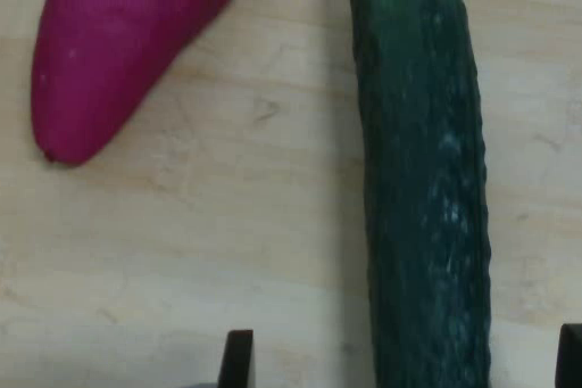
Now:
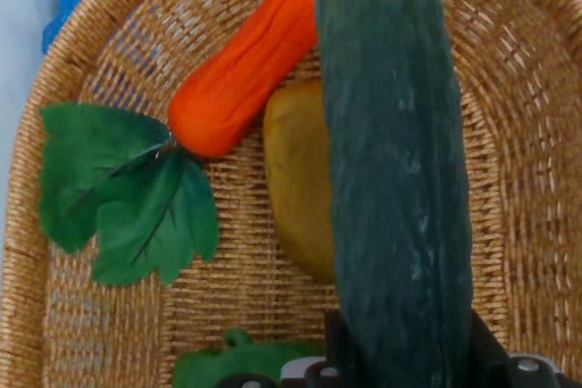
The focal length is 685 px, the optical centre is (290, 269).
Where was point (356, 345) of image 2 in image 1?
moved
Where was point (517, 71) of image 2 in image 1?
out of view
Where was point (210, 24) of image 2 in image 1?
out of view
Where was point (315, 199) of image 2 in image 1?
out of view
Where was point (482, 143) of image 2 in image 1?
out of view
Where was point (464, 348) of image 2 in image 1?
moved
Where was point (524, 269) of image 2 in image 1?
out of view
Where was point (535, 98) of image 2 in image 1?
out of view
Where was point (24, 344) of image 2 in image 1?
out of view
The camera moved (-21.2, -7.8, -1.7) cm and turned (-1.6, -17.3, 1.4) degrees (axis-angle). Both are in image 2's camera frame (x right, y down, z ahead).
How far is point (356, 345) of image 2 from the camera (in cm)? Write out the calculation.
Match in image 1: it moved, so can't triangulate
Depth: about 16.1 cm
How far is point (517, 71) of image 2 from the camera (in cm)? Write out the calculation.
Match in image 1: out of view, so can't triangulate
Depth: about 31.0 cm
